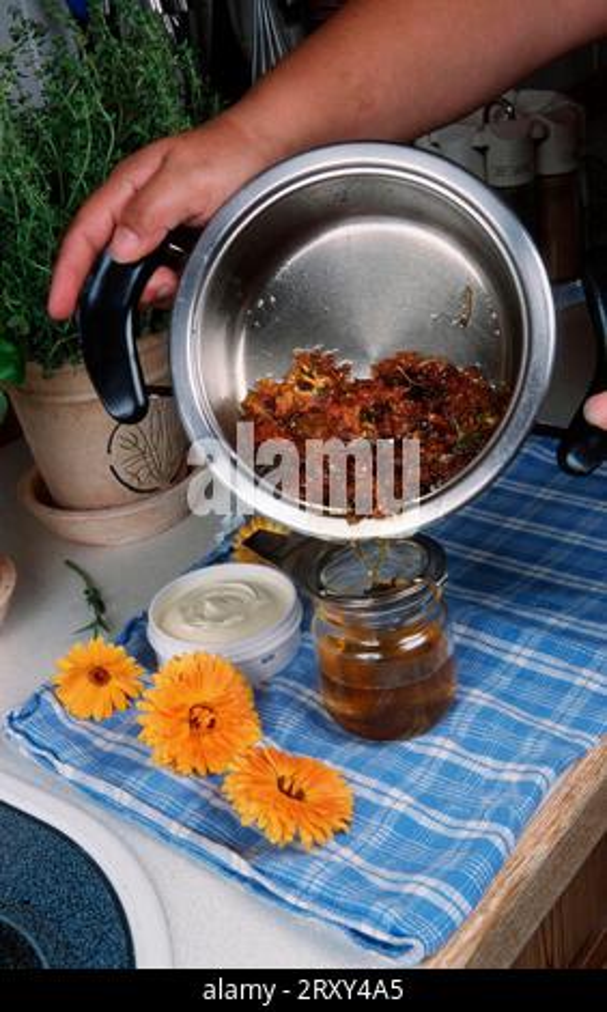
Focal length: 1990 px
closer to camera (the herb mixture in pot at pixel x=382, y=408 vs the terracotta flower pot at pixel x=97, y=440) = herb mixture in pot
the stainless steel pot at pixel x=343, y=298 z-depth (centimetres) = 111
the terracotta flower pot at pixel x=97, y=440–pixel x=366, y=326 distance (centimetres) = 22
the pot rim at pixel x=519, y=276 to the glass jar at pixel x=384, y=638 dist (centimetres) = 20
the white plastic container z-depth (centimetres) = 113
